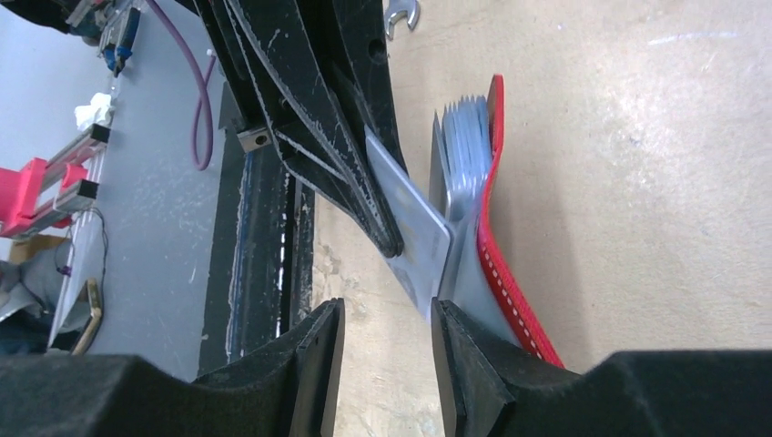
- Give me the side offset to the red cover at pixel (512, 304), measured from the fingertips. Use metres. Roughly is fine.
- 0.04 metres to the right
